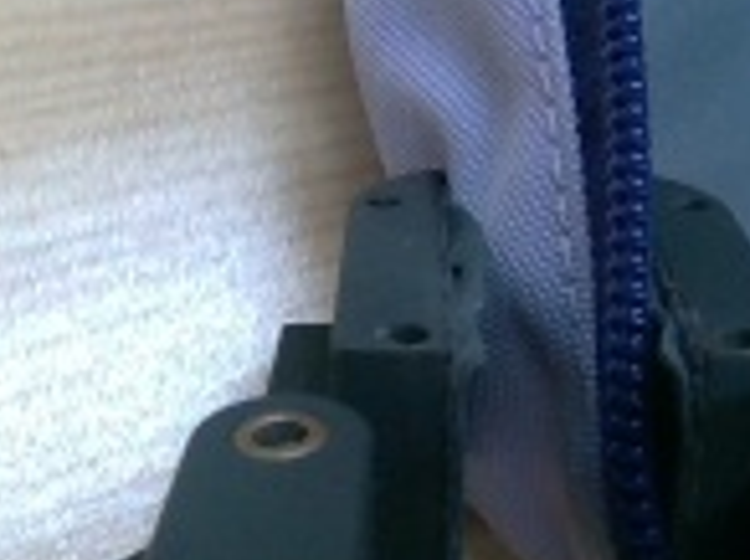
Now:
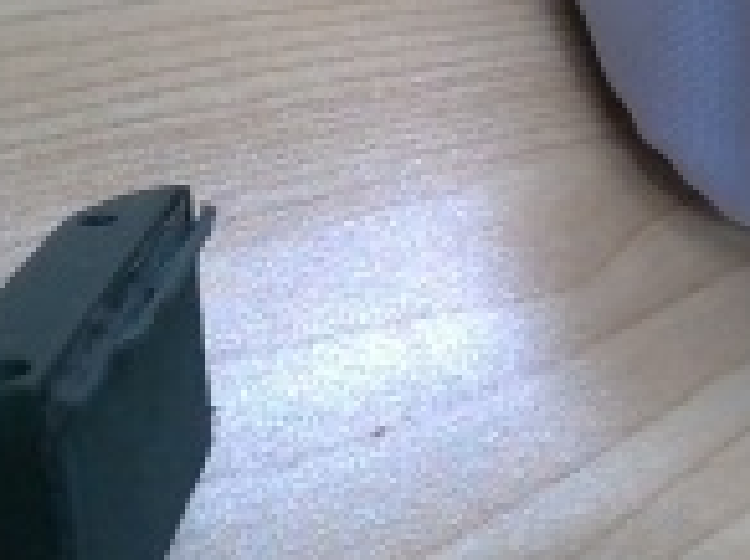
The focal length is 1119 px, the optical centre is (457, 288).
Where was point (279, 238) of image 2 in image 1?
out of view
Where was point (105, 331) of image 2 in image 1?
on the gripper
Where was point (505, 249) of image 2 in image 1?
out of view
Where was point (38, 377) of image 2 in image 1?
on the gripper
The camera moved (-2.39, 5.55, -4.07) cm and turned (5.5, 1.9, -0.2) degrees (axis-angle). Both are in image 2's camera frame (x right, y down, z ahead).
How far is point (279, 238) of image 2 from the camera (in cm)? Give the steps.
In image 1: out of view, so can't triangulate
Estimated depth ≈ 12.7 cm
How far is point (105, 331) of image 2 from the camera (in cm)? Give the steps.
In image 1: it moves with the camera, so can't triangulate
Estimated depth ≈ 7.5 cm
